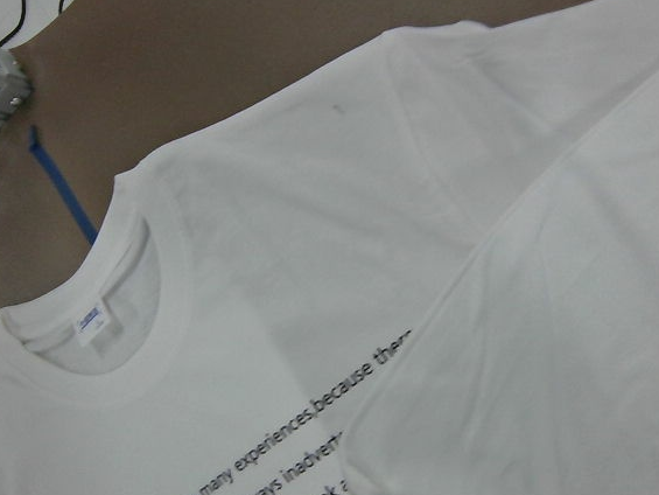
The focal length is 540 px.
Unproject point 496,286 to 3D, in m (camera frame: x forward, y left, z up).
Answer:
(0.247, -0.076, -0.018)

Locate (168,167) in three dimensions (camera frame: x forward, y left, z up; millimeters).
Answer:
(354, 106, 53)

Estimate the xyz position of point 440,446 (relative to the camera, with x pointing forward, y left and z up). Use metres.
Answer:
(0.218, -0.045, -0.080)

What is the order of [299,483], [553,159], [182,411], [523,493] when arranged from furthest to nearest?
[182,411] > [299,483] > [553,159] > [523,493]

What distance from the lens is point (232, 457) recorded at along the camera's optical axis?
34.0 centimetres

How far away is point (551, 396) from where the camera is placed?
0.791 feet

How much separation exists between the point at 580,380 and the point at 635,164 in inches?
4.17

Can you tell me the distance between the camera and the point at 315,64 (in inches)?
12.61

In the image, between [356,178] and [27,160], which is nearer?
[356,178]

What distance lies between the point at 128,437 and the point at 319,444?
140mm

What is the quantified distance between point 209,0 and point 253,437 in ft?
0.909

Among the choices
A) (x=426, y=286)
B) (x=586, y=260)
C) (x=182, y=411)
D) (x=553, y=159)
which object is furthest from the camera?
(x=182, y=411)

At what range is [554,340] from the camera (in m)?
0.246

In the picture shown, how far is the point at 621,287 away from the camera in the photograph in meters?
0.245

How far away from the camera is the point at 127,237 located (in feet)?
1.198

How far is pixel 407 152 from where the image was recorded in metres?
0.301

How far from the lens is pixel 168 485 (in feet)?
1.169

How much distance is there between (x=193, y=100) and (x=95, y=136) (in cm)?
8.1

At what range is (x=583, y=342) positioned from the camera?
0.244 m

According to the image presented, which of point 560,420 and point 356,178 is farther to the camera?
point 356,178

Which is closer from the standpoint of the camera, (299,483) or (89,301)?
(299,483)

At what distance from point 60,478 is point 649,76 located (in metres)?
0.448

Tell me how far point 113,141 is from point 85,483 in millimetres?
242
